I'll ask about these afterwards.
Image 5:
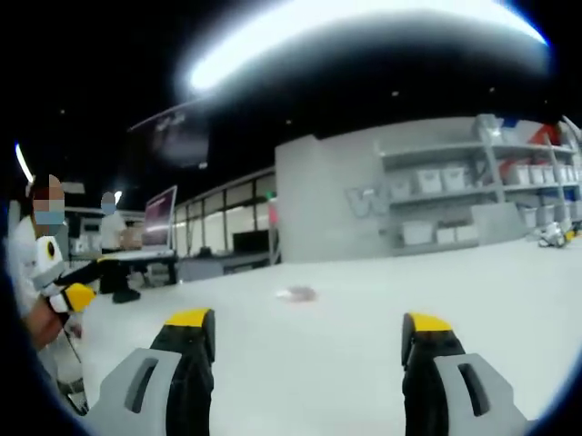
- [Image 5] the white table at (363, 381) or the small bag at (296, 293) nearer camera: the white table
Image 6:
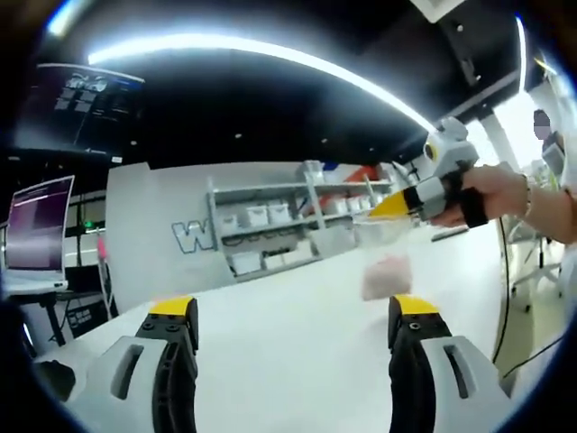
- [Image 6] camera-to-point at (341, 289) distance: 0.43 metres
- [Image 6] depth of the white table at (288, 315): 0.34 metres
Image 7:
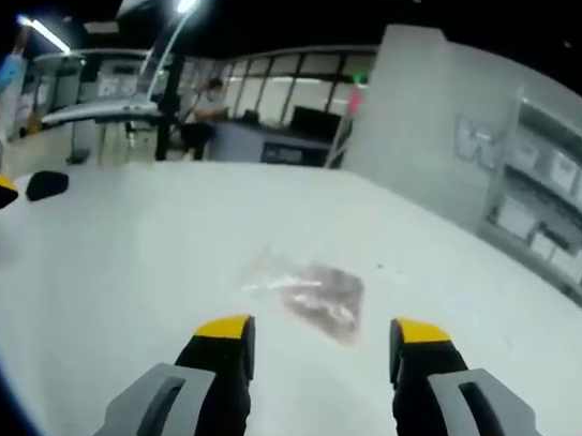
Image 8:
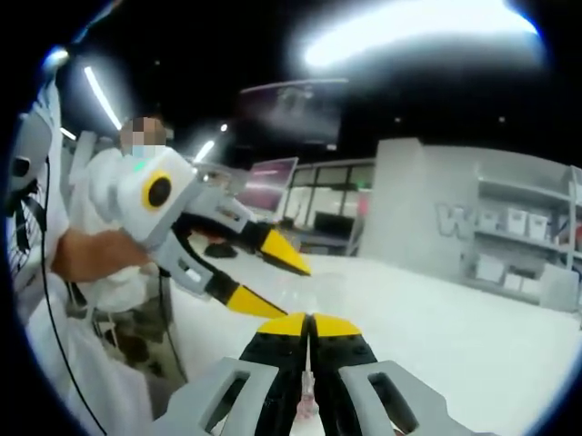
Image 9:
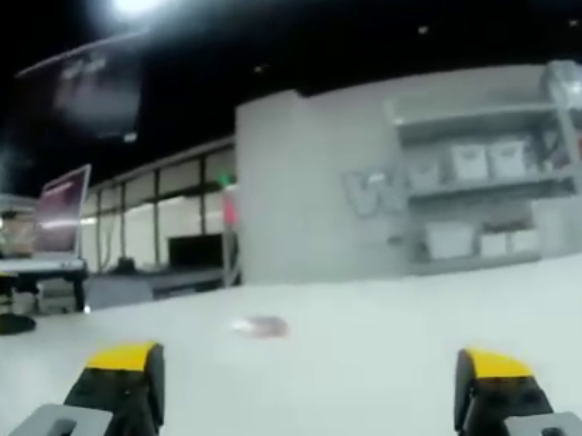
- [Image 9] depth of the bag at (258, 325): 0.50 metres
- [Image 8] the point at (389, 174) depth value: 2.82 metres
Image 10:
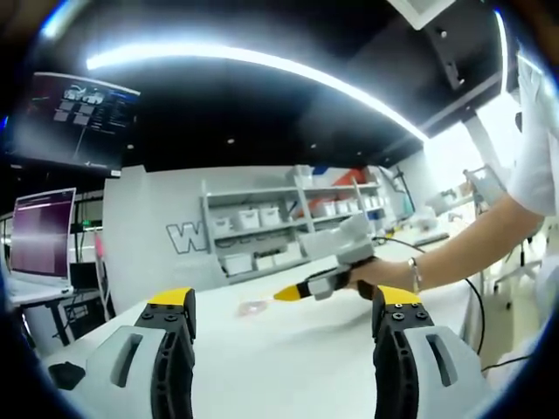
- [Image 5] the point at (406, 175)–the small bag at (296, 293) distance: 2.52 metres
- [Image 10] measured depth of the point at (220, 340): 0.28 metres
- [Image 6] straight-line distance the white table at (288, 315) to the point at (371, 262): 0.22 metres
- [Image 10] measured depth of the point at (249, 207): 3.07 metres
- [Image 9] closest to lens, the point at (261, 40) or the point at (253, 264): the point at (261, 40)
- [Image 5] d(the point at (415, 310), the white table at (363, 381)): 0.19 metres
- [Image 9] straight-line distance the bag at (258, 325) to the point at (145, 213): 4.42 metres
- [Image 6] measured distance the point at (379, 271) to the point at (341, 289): 0.26 metres
